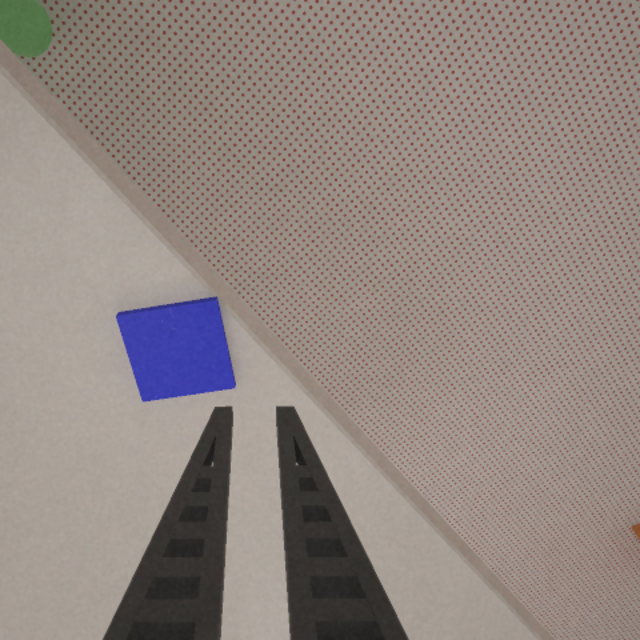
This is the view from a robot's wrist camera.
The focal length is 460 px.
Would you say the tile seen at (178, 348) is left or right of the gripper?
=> Left
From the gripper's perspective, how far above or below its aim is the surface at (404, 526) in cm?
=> Down by 17.0 centimetres
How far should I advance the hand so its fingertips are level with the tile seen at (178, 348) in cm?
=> ~10.5 centimetres
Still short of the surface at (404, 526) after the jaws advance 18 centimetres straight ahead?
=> No
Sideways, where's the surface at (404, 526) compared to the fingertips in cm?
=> Right by 9.4 centimetres
